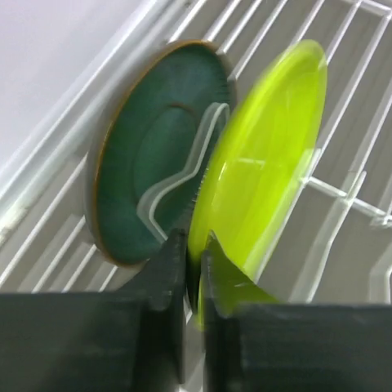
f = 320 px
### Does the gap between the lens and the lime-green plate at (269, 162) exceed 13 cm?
Yes

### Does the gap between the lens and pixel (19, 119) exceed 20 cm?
Yes

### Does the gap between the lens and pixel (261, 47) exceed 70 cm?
No

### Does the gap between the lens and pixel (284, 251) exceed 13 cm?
Yes

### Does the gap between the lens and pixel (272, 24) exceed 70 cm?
No

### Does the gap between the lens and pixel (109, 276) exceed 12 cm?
Yes

